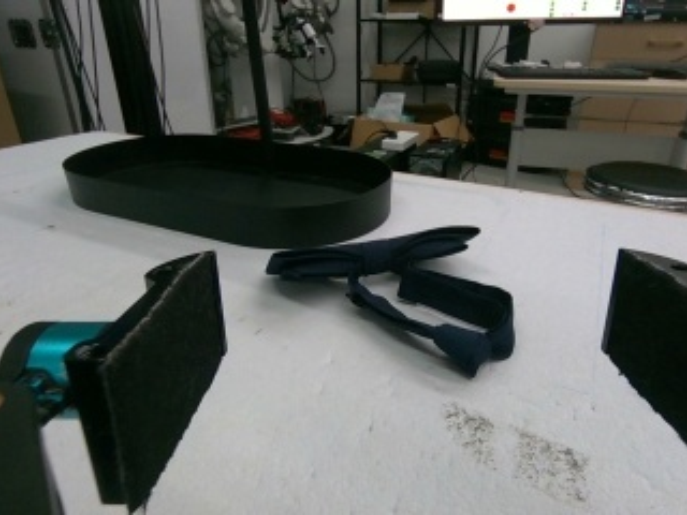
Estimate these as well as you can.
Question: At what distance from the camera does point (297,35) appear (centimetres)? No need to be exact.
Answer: About 286 cm

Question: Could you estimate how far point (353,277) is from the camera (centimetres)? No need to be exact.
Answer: About 25 cm

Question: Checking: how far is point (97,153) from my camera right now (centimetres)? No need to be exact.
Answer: About 46 cm

